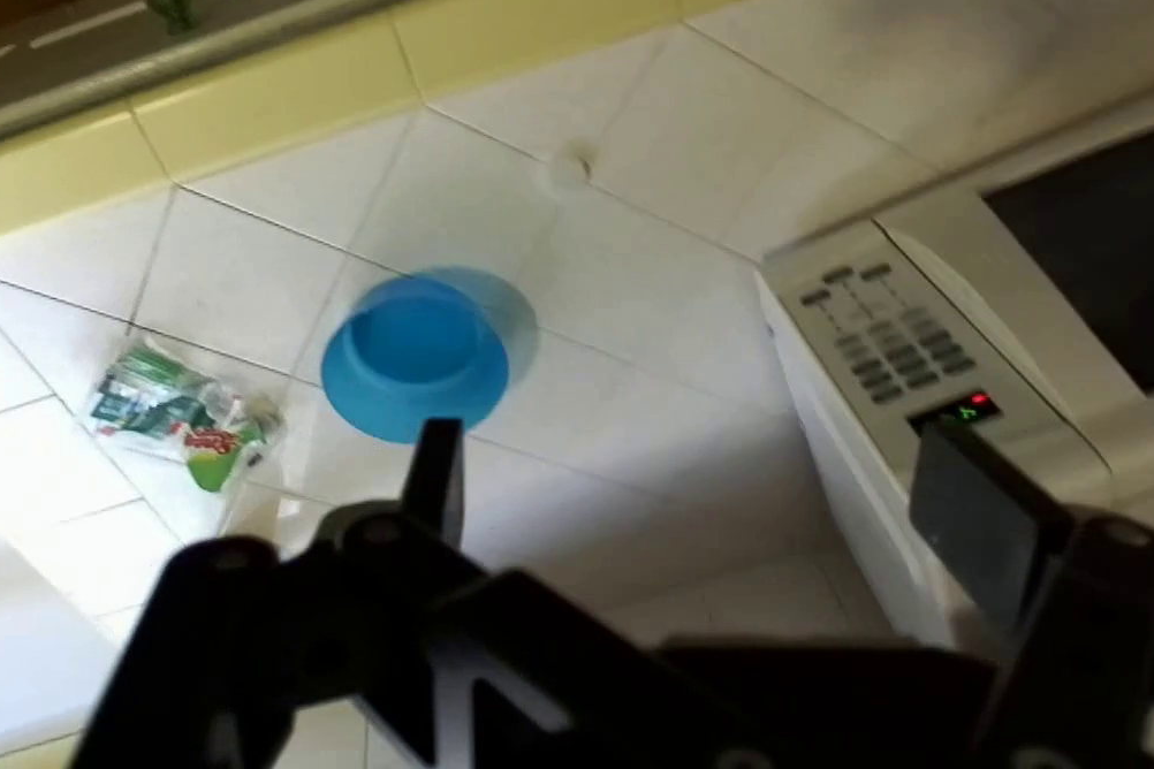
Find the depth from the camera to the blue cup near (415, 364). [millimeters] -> 590 millimeters
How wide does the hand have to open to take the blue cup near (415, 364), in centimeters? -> 11.2 centimeters
